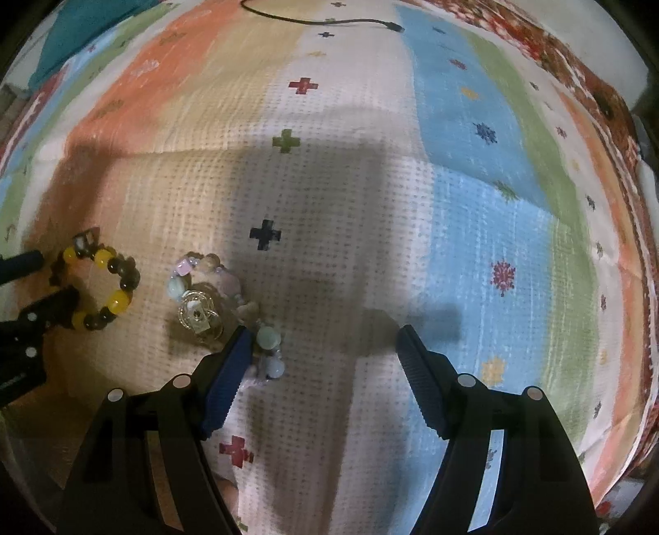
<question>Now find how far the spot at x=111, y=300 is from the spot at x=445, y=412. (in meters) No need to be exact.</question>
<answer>approximately 0.16 meters</answer>
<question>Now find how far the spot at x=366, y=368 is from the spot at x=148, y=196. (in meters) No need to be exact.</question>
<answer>approximately 0.15 meters</answer>
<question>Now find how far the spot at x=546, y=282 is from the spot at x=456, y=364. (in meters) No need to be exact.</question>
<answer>approximately 0.10 meters</answer>
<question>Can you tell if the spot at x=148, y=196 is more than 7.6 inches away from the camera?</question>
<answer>no</answer>
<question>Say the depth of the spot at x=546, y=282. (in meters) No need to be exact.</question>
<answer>approximately 0.13 meters</answer>
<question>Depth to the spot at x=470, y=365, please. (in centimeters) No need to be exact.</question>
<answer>approximately 12 centimeters</answer>
